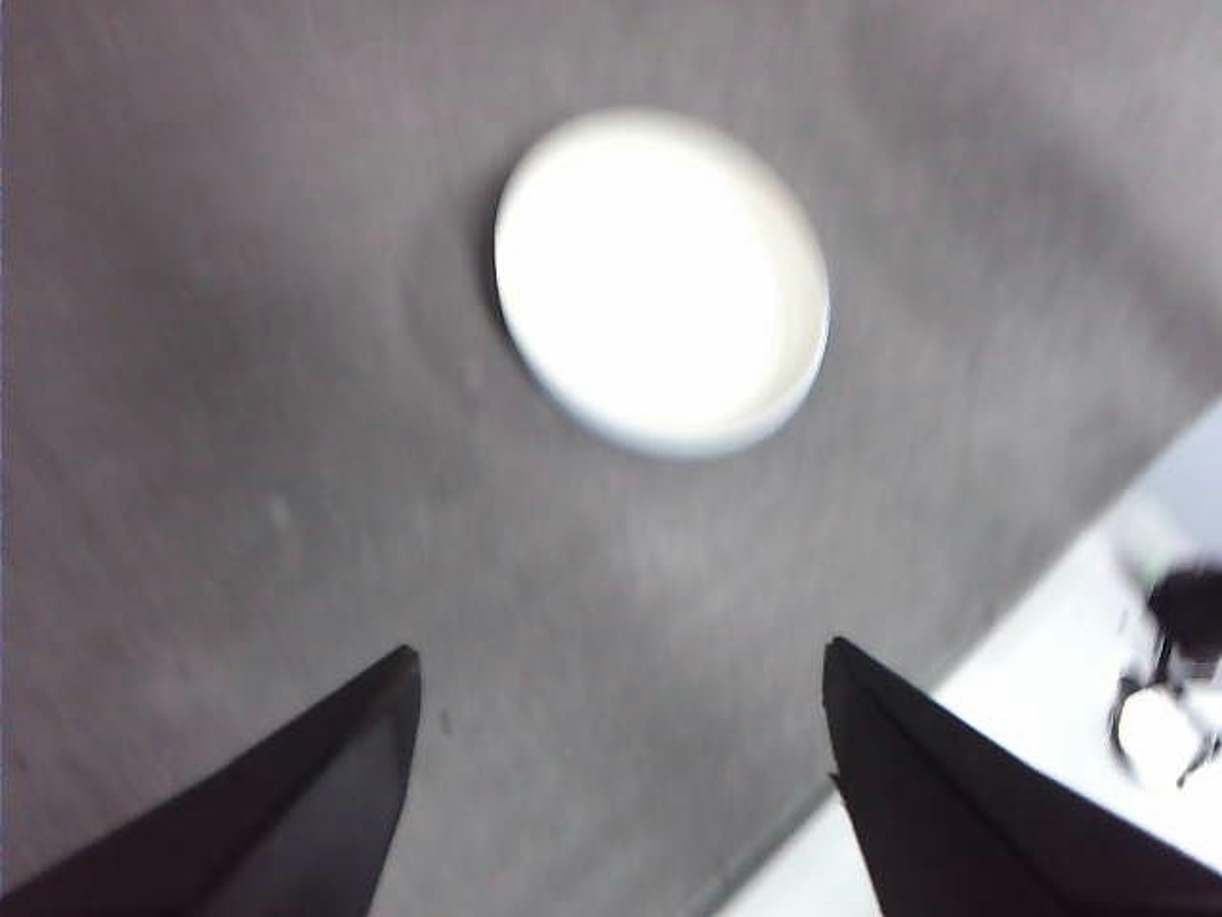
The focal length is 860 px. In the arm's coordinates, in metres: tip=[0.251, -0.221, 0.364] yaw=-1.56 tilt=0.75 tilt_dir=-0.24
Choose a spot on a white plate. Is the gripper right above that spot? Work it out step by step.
White plate: pixel (665, 281)
Spot straight below the gripper: (479, 756)
Offset right in the picture ≈ 0.094 m
Offset up in the picture ≈ 0.269 m
Picture right, in the arm's axes = (cos(yaw), sin(yaw)) = (cos(-1.56), sin(-1.56)) = (0.011, -1.000)
Picture up, in the arm's axes = (-sin(yaw), cos(yaw)) = (1.000, 0.011)
Move = offset right * picture right + offset up * picture up = 0.094 * (0.011, -1.000) + 0.269 * (1.000, 0.011) = (0.270, -0.091) m
Target = tip + move = (0.251, -0.221) + (0.270, -0.091) = (0.521, -0.312) m
Distance to move = sqrt(0.270^2 + (-0.091)^2) = 0.285 m
Lined up (within 0.02 m)? 0.285 >= 0.02, so no
